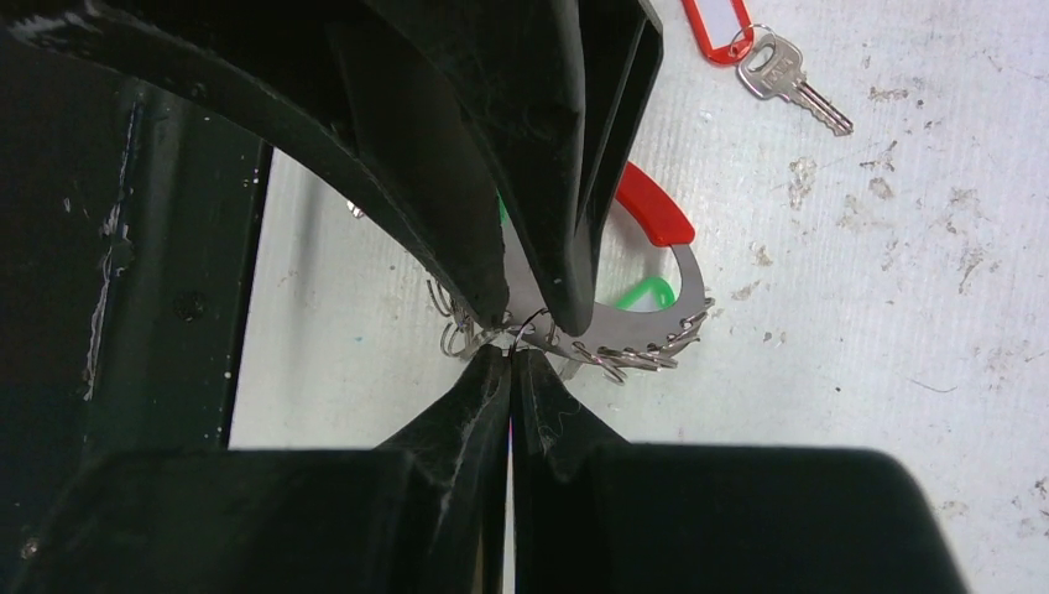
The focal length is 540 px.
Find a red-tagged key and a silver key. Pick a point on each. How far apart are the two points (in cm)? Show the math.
Red-tagged key: pixel (715, 37), depth ≈ 22.2 cm
Silver key: pixel (770, 73), depth ≈ 22.0 cm
Gap in the image plane ≈ 2.7 cm
Depth gap = 22.2 - 22.0 = 0.2 cm
Distance = sqrt(gap in the image plane^2 + depth gap^2) = sqrt(2.7^2 + 0.2^2) = 2.7 cm
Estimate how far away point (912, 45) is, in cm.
21.8
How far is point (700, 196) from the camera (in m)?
0.224
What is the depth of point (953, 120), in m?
0.217
